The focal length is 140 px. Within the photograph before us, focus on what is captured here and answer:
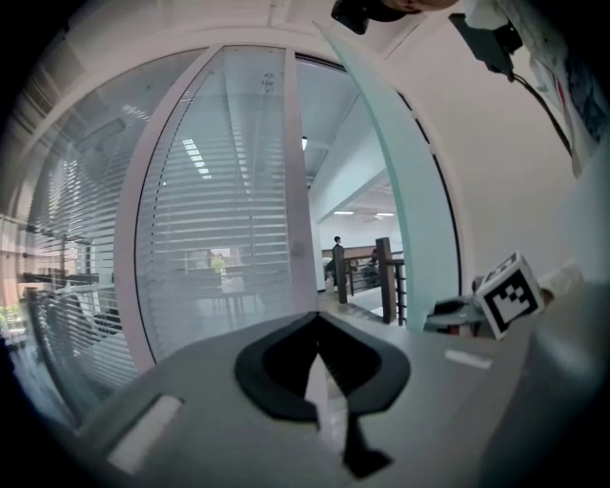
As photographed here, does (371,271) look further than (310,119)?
Yes

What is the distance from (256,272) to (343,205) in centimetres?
256.1

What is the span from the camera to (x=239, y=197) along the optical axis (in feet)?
0.979

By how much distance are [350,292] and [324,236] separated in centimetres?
155.8

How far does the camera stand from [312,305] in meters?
0.307

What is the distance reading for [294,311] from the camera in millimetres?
299

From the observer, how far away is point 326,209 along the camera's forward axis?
3078 mm

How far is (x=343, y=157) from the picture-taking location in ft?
7.450

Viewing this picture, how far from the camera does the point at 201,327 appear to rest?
0.236m

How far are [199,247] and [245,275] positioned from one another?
0.385 ft

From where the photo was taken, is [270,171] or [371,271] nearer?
[270,171]

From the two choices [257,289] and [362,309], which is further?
[362,309]

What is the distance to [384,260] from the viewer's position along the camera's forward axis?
162.9 centimetres

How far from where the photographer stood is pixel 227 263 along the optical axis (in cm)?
27.6

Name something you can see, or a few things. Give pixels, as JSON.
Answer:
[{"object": "glass partition", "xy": [220, 220]}]

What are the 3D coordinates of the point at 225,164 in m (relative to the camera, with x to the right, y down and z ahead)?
(-0.203, -0.187, 0.294)

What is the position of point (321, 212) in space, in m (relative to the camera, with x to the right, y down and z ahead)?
(0.297, -0.693, 3.322)

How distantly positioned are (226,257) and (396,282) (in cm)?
177.7
